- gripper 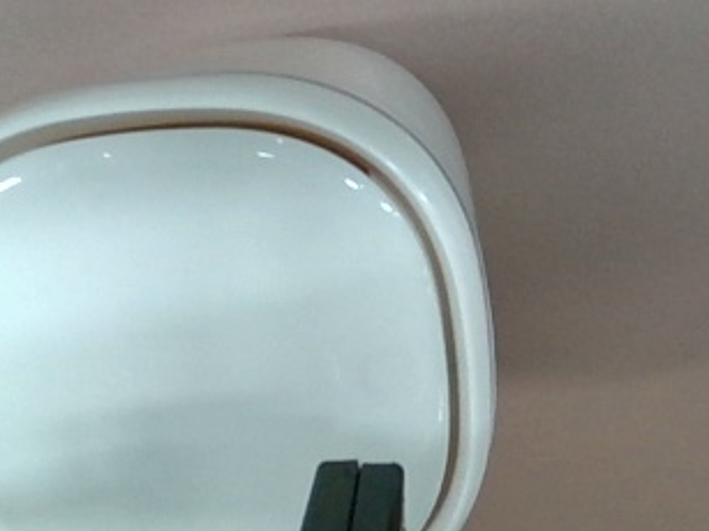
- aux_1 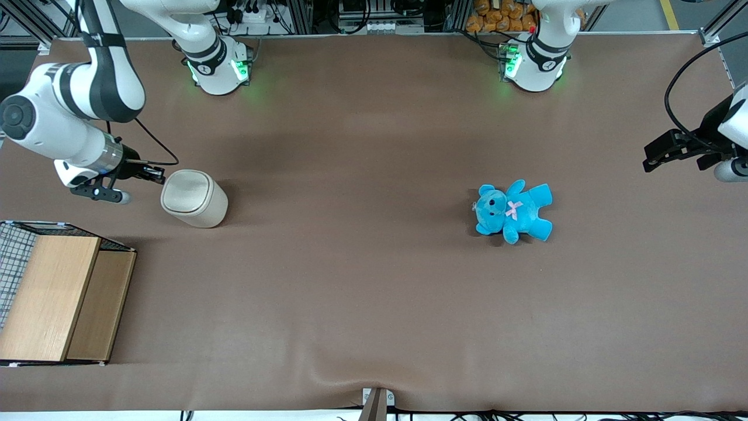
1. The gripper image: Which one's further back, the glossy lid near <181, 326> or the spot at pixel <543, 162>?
The spot at pixel <543, 162>, I'd say.
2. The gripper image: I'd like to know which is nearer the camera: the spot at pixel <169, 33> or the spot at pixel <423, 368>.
Should be the spot at pixel <423, 368>.
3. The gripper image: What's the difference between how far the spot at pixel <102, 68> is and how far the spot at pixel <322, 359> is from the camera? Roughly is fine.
By about 121 mm.
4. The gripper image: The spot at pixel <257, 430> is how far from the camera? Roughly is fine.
Around 202 mm.
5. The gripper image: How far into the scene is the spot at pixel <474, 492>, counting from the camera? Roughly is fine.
205 mm.
